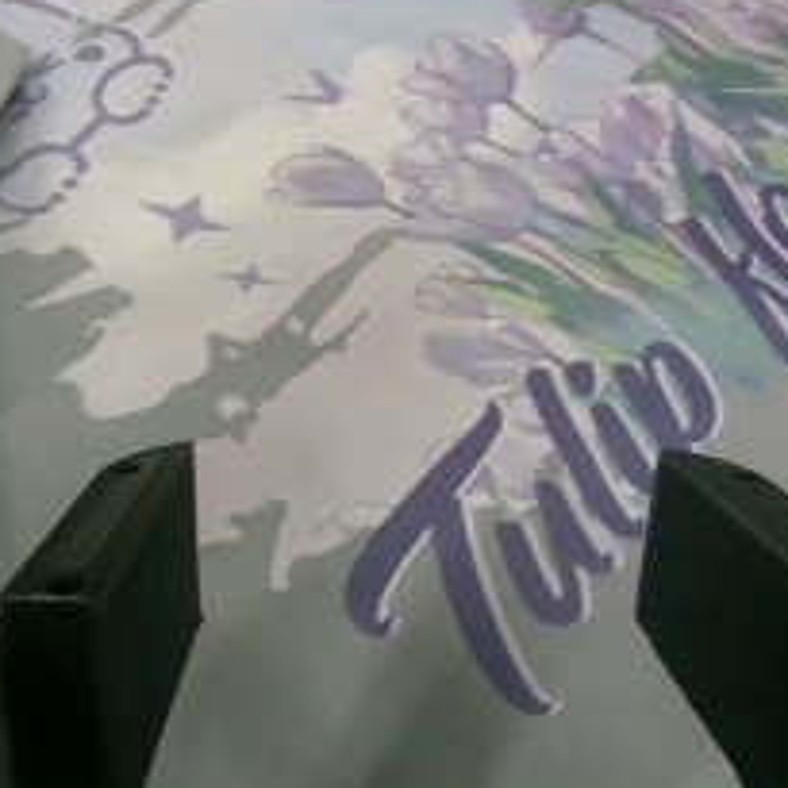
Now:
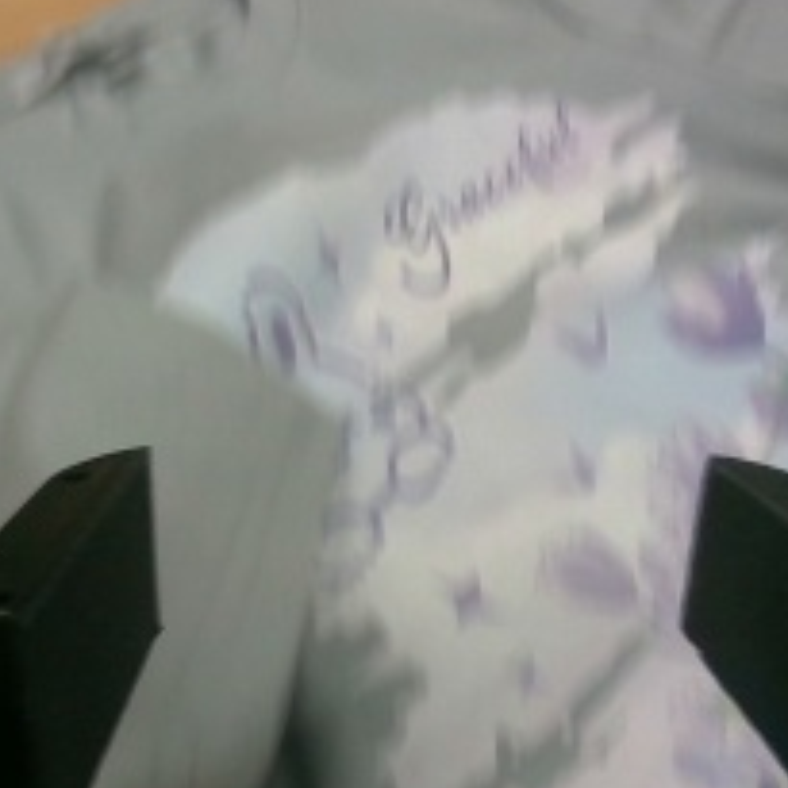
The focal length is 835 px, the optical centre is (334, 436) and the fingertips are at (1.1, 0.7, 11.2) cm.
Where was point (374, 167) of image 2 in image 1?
out of view
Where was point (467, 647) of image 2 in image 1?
[180, 259]
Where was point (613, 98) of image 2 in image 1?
out of view
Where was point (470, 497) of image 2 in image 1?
[190, 117]
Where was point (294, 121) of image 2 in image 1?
out of view
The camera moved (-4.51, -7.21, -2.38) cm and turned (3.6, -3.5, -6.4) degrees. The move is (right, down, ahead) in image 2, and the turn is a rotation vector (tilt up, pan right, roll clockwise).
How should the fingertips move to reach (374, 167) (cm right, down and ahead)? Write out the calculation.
In image 1: out of view, so can't triangulate
Depth by eye ≈ 23.7 cm
Right of the camera = (x - centre x) × depth / focal length = (374 - 334) × 23.7 / 835 = 1.1 cm
Down from the camera = (y - centre y) × depth / focal length = (167 - 436) × 23.7 / 835 = -7.6 cm
Offset = (right, down, depth) - fingertips = (1.1, -7.6, 23.7) - (1.1, 0.7, 11.2) = (0.0, -8.3, 12.5) cm
Between the fingers? no
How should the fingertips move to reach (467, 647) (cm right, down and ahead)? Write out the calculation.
In image 1: (180, 259)
Lens distortion: small
Without the rotation = (180, 259) rotated by (-3.6, 3.5, 6.4) degrees = (251, 302)
Parallax in y = 302 - 647 = -345 px
Pixels from centre = 302 - 436 = -134 px
Depth = (focal length × move down - pixels from centre × move ahead) / parallax = (835 × (-7.21) - (-134) × (-2.38)) / (-345) = (-6020.35 - 318.92) / (-345) = -6339.27 / (-345) = 18.4 cm
Right of the camera = (x - centre x) × depth / focal length = (467 - 334) × 18.4 / 835 = 2.9 cm
Down from the camera = (y - centre y) × depth / focal length = (647 - 436) × 18.4 / 835 = 4.6 cm
Offset = (right, down, depth) - fingertips = (2.9, 4.6, 18.4) - (1.1, 0.7, 11.2) = (1.8, 3.9, 7.2) cm
Between the fingers? no
